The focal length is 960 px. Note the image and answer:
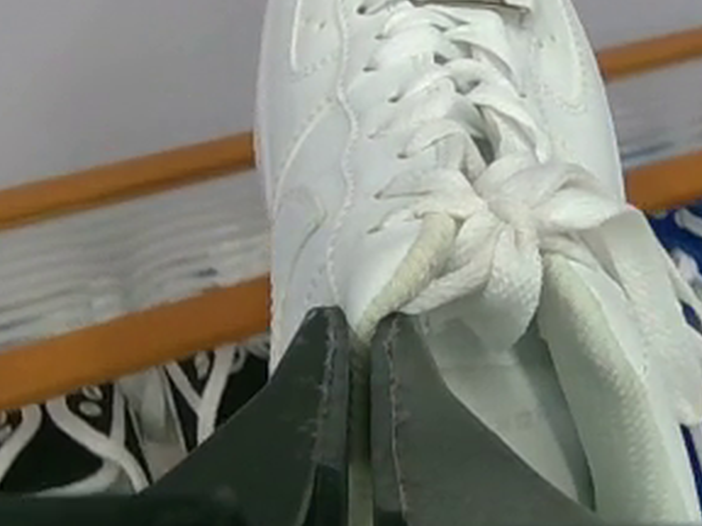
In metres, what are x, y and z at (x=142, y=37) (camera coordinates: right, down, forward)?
(-0.101, -0.110, 0.457)

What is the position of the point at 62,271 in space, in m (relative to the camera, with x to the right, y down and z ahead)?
(-0.123, 0.003, 0.406)

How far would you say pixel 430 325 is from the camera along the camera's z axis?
14.5cm

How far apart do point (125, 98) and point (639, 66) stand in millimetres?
258

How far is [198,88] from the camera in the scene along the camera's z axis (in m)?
0.49

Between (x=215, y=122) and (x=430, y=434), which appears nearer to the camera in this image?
(x=430, y=434)

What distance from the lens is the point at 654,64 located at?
1.538ft

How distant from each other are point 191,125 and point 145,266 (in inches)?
4.05

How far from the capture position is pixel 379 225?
0.15 m

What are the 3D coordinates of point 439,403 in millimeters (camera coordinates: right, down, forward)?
(9, 15, 102)

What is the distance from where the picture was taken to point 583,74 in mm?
217

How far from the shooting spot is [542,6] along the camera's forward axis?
0.718 ft

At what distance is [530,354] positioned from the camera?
0.16 metres

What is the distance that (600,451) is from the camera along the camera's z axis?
0.15 meters

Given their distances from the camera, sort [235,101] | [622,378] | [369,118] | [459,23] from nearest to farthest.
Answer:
[622,378], [369,118], [459,23], [235,101]

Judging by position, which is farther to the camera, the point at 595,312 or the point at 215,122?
the point at 215,122

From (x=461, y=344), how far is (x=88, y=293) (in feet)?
0.95

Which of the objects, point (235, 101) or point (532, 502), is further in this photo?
point (235, 101)

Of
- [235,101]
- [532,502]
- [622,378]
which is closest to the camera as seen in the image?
[532,502]

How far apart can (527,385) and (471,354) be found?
12 millimetres

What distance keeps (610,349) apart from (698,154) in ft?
0.97

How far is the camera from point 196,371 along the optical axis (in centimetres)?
40.0

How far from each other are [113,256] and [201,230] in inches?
1.62
